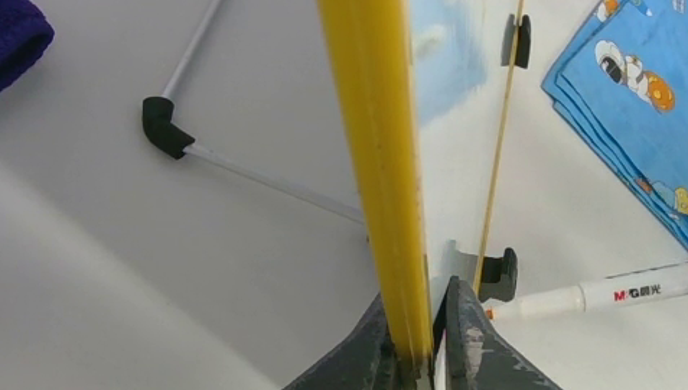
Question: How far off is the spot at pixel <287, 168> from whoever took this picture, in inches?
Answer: ~10.8 in

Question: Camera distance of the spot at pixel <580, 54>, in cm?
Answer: ~41.9 cm

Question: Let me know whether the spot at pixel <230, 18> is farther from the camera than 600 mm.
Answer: no

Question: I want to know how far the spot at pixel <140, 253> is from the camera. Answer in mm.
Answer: ~229 mm

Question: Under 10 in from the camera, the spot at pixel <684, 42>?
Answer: no

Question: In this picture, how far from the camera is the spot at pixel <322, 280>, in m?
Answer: ~0.257 m

